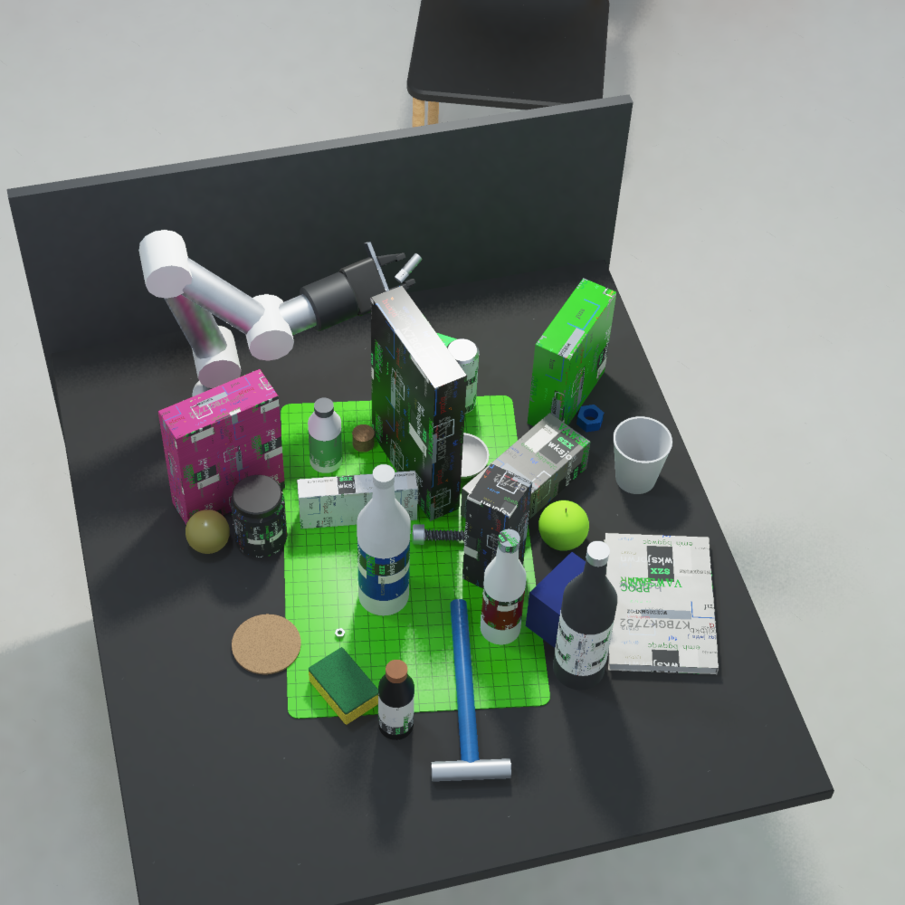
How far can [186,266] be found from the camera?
8.409 feet

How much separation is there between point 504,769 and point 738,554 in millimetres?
1408

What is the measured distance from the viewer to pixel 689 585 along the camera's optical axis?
265.6 centimetres

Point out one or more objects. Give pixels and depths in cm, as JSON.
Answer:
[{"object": "cup", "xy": [640, 453], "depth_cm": 280.3}, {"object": "bottle", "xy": [325, 437], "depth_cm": 271.5}]

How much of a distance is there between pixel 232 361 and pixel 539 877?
118.3 cm

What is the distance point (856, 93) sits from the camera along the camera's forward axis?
4.658m

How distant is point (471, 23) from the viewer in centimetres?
406.7

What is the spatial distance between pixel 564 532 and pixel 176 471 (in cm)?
58.8

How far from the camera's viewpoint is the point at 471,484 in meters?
2.693

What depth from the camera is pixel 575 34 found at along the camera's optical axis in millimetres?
4053

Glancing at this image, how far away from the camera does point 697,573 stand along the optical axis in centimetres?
267.0

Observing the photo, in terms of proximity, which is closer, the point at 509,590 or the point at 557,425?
the point at 509,590

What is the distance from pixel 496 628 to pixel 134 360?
0.802 metres

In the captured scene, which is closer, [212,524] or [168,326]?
[212,524]

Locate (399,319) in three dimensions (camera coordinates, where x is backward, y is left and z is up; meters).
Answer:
(-2.560, 0.077, 0.194)

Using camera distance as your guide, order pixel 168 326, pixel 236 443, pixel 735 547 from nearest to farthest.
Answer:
pixel 236 443 < pixel 168 326 < pixel 735 547

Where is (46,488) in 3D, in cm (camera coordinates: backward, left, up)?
(-378.0, 87.2, -7.7)

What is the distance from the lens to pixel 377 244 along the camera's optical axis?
115.08 inches
